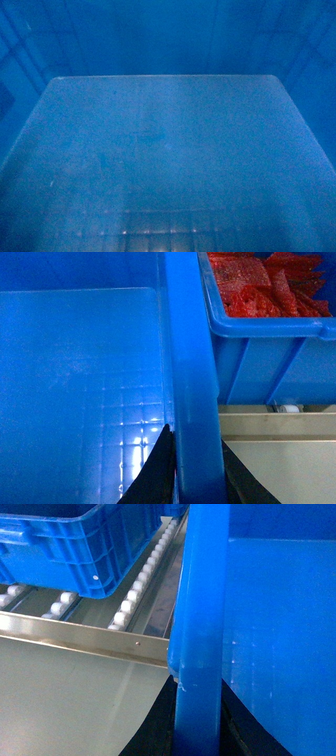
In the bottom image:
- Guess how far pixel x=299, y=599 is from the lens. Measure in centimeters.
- 25.4 cm
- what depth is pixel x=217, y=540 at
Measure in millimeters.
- 86 mm
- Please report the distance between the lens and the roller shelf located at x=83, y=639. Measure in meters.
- 0.413 m
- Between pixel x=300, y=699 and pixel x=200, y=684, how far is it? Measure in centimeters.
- 19.7 cm
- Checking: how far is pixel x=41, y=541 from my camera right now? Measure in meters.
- 0.379 m
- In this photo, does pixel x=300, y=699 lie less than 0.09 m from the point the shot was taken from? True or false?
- false
